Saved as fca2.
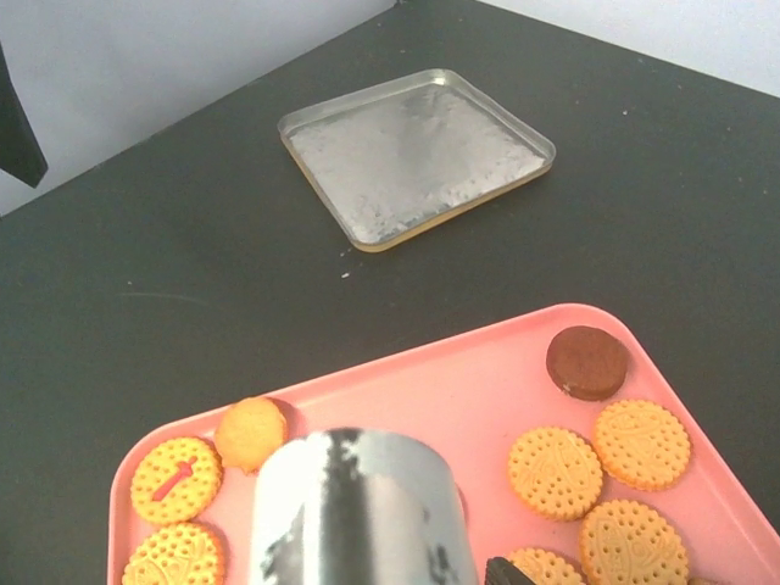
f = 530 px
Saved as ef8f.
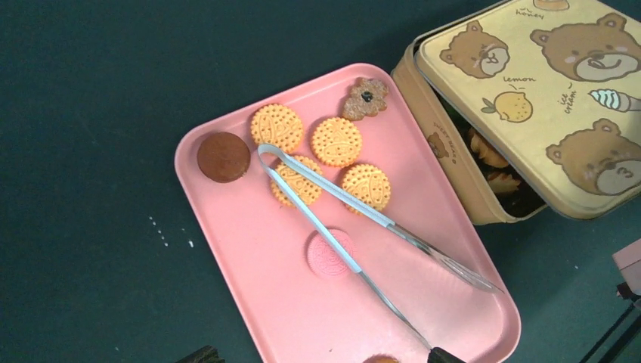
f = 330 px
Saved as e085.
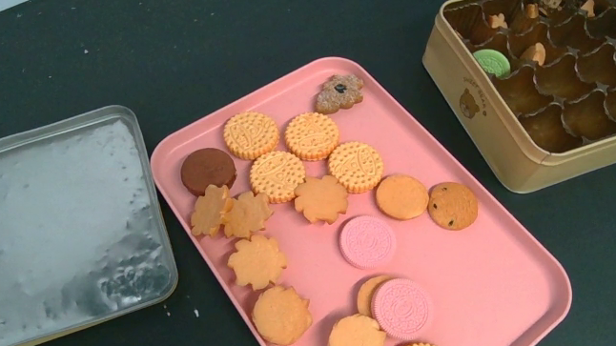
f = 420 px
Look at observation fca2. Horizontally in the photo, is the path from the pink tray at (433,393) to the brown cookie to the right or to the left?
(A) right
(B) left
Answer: (A)
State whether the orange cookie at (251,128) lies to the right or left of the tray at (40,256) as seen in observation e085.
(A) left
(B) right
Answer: (B)
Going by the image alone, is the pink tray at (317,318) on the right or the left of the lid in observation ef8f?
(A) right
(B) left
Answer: (B)
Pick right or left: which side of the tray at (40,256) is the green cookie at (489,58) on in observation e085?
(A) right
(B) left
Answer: (A)
